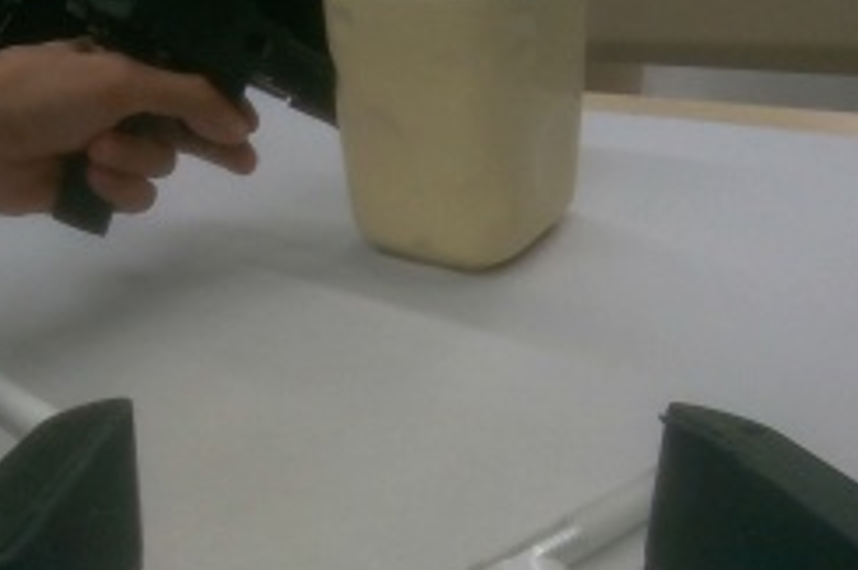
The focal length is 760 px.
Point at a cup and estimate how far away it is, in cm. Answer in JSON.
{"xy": [457, 47], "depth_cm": 26.5}
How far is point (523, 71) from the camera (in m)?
0.270
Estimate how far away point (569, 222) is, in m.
0.353
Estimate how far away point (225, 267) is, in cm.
36.4
